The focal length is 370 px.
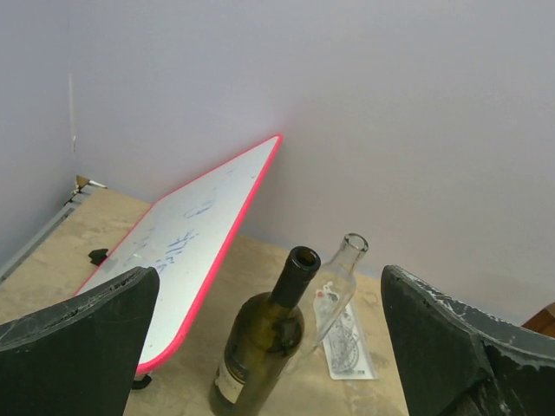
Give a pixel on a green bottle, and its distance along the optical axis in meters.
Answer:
[261, 347], 0.368 meters

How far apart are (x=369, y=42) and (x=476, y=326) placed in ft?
1.61

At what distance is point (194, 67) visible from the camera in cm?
56.5

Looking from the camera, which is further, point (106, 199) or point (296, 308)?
point (106, 199)

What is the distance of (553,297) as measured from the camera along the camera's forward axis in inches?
27.95

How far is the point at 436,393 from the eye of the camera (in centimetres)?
9.3

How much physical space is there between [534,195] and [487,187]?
7.5 centimetres

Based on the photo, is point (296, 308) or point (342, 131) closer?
point (296, 308)

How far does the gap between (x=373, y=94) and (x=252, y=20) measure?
0.648 feet

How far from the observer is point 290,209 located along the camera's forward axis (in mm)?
694

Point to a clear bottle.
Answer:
(339, 277)

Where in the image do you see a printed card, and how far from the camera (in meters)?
[343,347], 0.608 meters

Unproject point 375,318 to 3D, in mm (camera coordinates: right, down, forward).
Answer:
(180, 204, 679)

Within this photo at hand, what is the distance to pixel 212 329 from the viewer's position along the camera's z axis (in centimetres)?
57.1

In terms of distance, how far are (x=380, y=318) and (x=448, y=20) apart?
1.624 feet

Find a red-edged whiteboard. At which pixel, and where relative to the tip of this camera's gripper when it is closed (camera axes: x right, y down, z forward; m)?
(192, 234), offset (-0.095, 0.004, 0.286)

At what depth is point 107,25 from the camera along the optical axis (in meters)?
0.55

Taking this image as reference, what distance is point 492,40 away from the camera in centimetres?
47.0

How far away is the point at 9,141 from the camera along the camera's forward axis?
52.6 centimetres

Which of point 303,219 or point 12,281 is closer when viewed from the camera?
point 12,281

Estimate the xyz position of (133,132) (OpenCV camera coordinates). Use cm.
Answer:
(-25.0, -13.2, 65.5)
